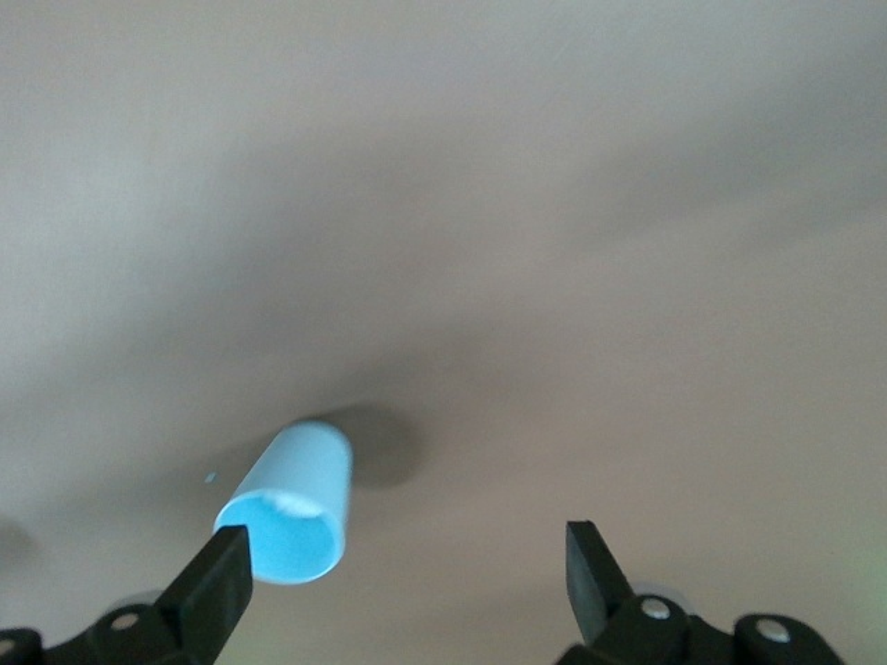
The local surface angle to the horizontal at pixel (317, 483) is 76 deg.
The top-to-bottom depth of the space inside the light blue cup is 0.09 m.
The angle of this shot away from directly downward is 26 deg.
